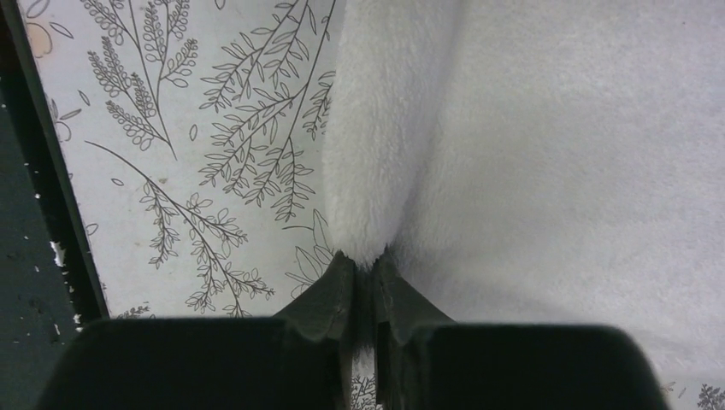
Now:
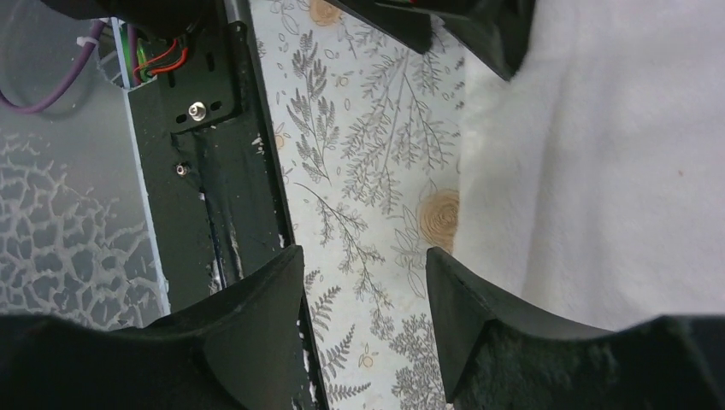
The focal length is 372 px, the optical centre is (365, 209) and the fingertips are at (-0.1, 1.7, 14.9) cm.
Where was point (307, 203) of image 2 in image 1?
[120, 187]
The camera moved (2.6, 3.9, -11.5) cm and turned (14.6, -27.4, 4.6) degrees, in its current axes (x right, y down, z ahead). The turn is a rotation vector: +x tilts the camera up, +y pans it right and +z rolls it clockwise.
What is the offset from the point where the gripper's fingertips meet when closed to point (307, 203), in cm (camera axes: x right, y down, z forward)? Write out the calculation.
Same point in image 1: (120, 187)
Lens distortion: small
Without the rotation = (120, 187) rotated by (-14.6, 27.4, -4.6) degrees = (327, 291)
Disparity in y = 291 - 203 = 88 px
Pixels from centre = 291 - 209 = 82 px
Depth = (focal length · move down - pixels from centre · move ahead) / disparity = (372 · 3.9 - 82 · (-11.5)) / 88 = (1450.8 - (-943)) / 88 = 2393.8 / 88 = 27.2 cm
Right of the camera = (x - centre x) · depth / focal length = (307 - 365) · 27.2 / 372 = -4.2 cm
Down from the camera = (y - centre y) · depth / focal length = (203 - 209) · 27.2 / 372 = -0.4 cm
From the fingertips = (right, down, depth) - fingertips = (-4.2, -0.4, 27.2) - (-0.1, 1.7, 14.9) = (-4.1, -2.1, 12.3) cm
Between the fingers? no
